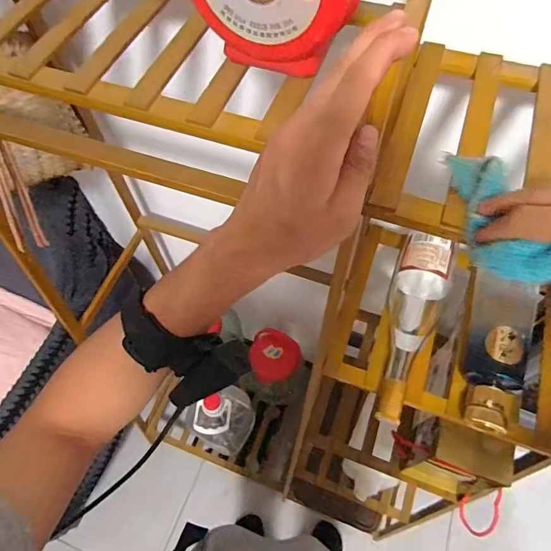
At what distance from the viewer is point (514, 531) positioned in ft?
4.828

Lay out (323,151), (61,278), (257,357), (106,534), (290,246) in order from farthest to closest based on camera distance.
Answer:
(106,534)
(257,357)
(61,278)
(290,246)
(323,151)

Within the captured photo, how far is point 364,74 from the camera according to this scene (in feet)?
0.727

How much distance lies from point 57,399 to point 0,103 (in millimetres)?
424

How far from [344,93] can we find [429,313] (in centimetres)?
43.7

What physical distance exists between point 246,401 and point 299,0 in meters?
1.244

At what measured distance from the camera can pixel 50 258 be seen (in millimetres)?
1039

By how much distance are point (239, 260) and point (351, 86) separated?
123 millimetres

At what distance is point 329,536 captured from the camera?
4.435 ft

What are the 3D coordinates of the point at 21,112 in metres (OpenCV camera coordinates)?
(-0.343, -0.219, 0.572)

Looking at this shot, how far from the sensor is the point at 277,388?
121.9cm

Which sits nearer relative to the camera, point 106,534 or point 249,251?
point 249,251

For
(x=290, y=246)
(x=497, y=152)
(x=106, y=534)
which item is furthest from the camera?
(x=106, y=534)

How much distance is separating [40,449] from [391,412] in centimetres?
35.8

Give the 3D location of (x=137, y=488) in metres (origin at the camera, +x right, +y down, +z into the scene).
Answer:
(-0.461, 0.713, 1.417)

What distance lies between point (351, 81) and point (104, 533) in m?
1.597

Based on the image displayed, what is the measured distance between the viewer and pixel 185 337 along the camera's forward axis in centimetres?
31.1

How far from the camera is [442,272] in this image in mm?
547

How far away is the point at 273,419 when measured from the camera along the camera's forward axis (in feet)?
4.515

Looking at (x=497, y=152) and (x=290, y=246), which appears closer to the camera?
(x=290, y=246)

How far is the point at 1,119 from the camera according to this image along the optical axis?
0.552 metres

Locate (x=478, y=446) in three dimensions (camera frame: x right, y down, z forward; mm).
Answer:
(285, 239, 594)

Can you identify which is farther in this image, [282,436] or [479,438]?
[282,436]
